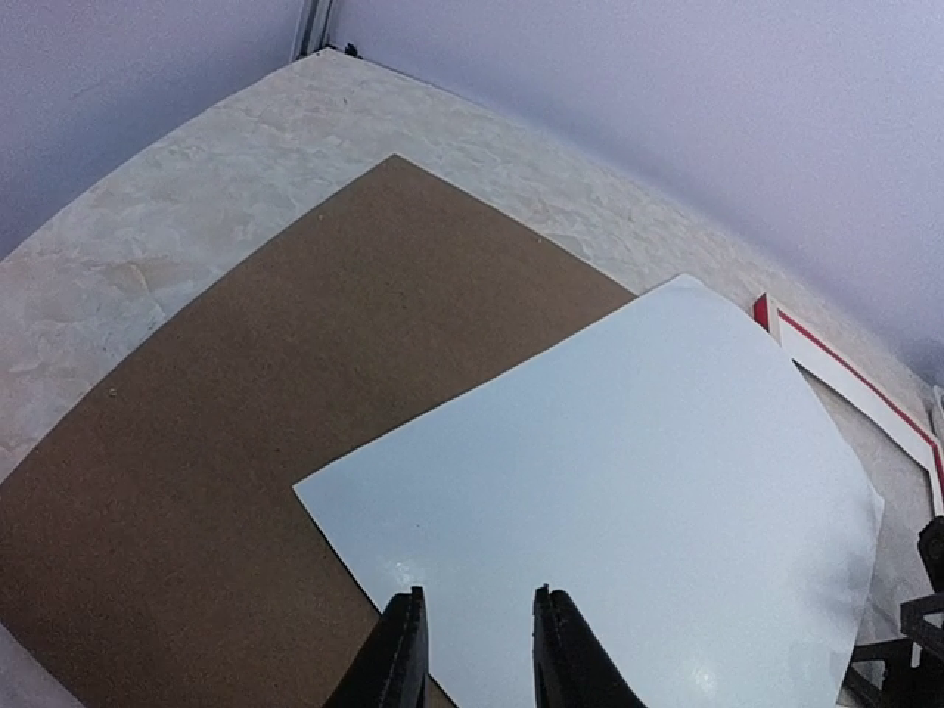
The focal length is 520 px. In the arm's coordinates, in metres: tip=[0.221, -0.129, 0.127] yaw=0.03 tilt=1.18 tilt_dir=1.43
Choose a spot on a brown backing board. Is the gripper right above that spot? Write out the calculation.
Brown backing board: pixel (168, 574)
Going straight down, the gripper lands at: (368, 662)
Gap right in the image: about -0.085 m
Gap up in the image: about 0.023 m
Image right, in the arm's axes = (cos(yaw), sin(yaw)) = (cos(0.03), sin(0.03)) = (1.000, 0.030)
Image up, in the arm's axes = (-sin(yaw), cos(yaw)) = (-0.030, 1.000)
Move = gap right * image right + gap up * image up = -0.085 * (1.000, 0.030) + 0.023 * (-0.030, 1.000) = (-0.086, 0.020) m
New position = tip + move = (0.221, -0.129) + (-0.086, 0.020) = (0.135, -0.109) m
Distance to move = sqrt((-0.086)^2 + 0.020^2) = 0.088 m
Lined up (within 0.02 m)? 0.088 >= 0.02, so no
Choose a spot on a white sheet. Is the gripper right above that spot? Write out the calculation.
White sheet: pixel (657, 471)
Going straight down, the gripper lands at: (368, 662)
Gap right in the image: about 0.164 m
Gap up in the image: about 0.111 m
Image right, in the arm's axes = (cos(yaw), sin(yaw)) = (cos(0.03), sin(0.03)) = (1.000, 0.030)
Image up, in the arm's axes = (-sin(yaw), cos(yaw)) = (-0.030, 1.000)
Move = gap right * image right + gap up * image up = 0.164 * (1.000, 0.030) + 0.111 * (-0.030, 1.000) = (0.161, 0.116) m
New position = tip + move = (0.221, -0.129) + (0.161, 0.116) = (0.382, -0.013) m
Distance to move = sqrt(0.161^2 + 0.116^2) = 0.198 m
Lined up (within 0.02 m)? 0.198 >= 0.02, so no
